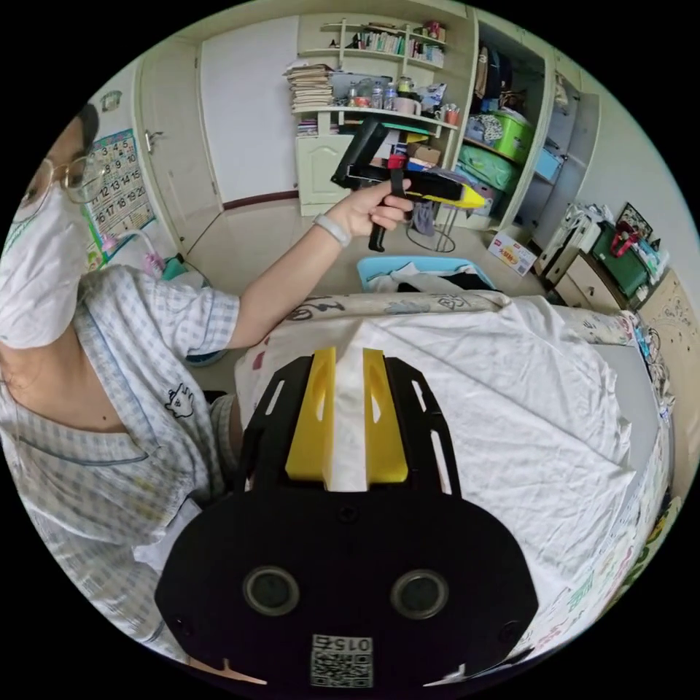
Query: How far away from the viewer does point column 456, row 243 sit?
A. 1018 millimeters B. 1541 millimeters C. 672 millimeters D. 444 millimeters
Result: B.
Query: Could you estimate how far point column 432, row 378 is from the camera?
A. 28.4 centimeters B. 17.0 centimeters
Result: A.
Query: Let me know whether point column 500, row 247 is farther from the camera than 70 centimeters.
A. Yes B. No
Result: A.
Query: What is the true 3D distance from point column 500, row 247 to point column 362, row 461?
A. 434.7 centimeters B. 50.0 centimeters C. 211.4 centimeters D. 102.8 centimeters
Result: C.
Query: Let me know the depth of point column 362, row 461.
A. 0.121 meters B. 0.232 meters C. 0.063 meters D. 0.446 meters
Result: B.
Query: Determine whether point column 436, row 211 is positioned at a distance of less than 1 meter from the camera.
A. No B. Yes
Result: A.
